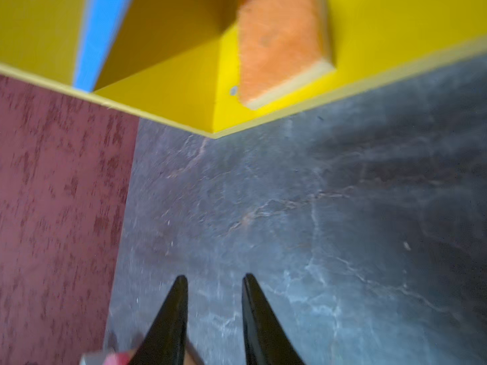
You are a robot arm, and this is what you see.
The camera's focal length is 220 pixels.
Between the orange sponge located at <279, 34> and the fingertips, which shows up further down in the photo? the fingertips
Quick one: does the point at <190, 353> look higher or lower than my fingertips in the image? lower
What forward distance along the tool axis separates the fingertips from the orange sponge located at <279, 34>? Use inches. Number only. 5
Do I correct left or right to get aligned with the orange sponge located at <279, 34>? right
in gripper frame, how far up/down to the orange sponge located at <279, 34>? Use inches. up 4
